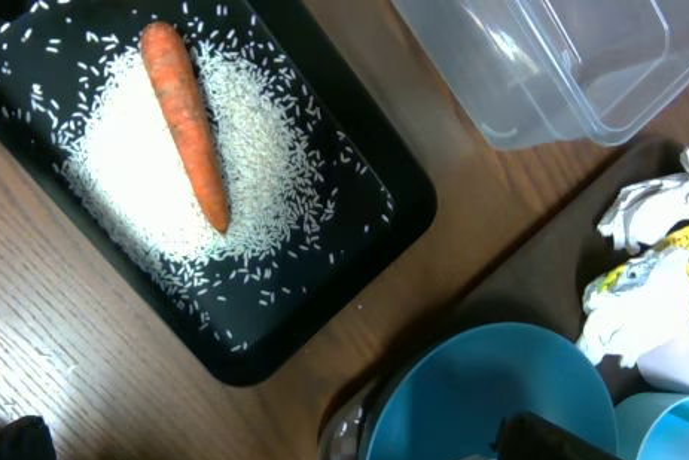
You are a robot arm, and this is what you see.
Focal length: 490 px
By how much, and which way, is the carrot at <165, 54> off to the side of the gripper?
That's 6.2 cm left.

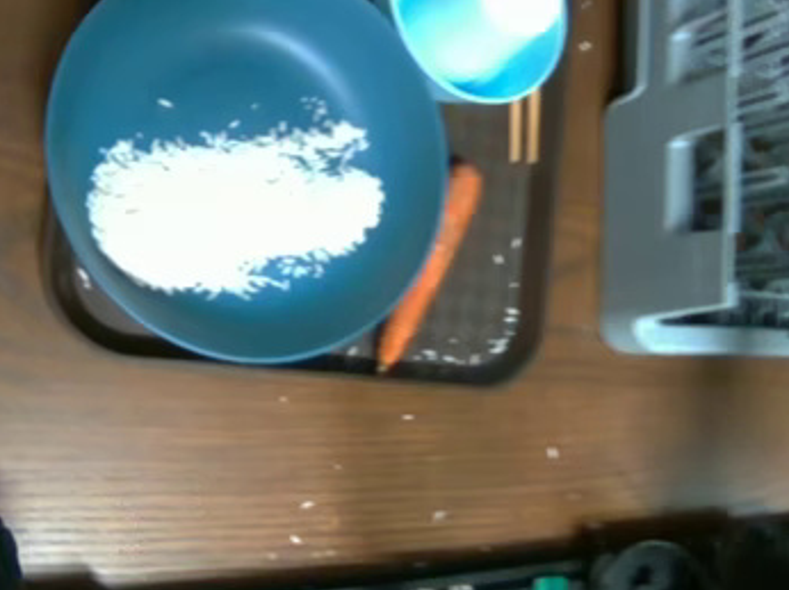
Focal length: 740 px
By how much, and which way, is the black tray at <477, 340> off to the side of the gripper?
That's 6.8 cm right.

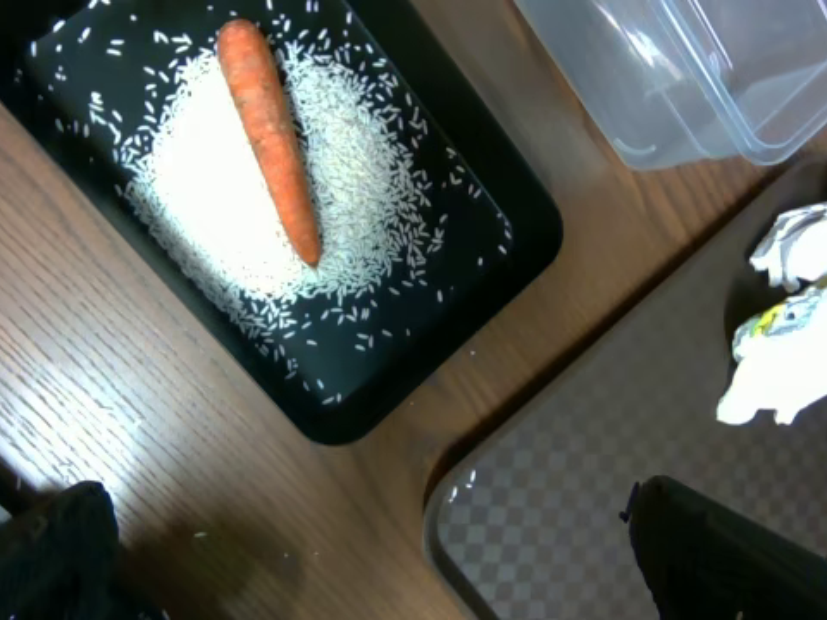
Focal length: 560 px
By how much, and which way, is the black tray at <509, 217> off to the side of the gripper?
That's 8.5 cm right.

